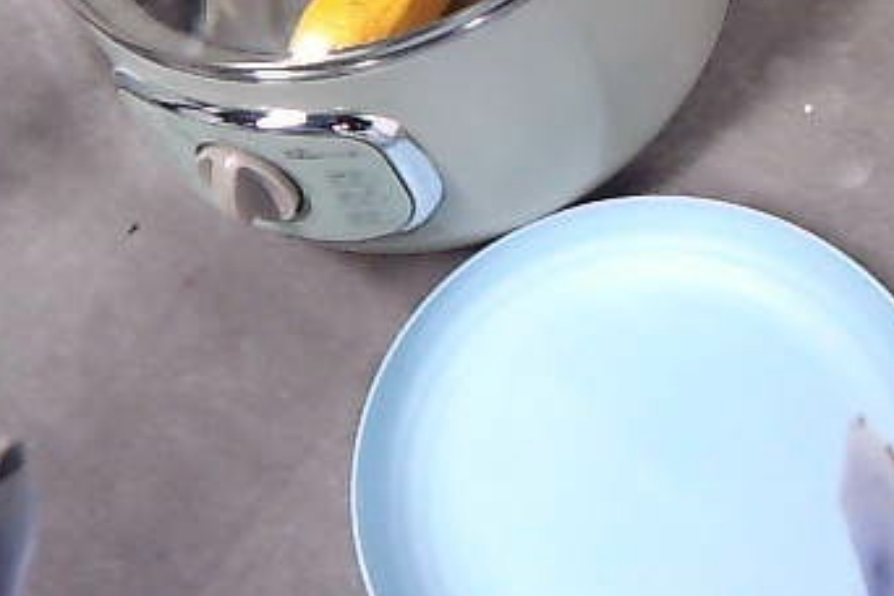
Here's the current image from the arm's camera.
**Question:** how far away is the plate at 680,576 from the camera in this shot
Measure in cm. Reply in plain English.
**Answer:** The range from the camera to the plate at 680,576 is 38.6 cm.

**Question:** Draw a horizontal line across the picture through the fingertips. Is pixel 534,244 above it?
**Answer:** Yes.

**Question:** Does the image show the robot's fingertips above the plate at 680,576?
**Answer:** Yes.

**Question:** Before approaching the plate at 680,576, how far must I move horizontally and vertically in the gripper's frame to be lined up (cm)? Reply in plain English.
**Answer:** To line the gripper up with the plate at 680,576 in its own frame, it should move 7.6 cm right and 16.8 cm down.

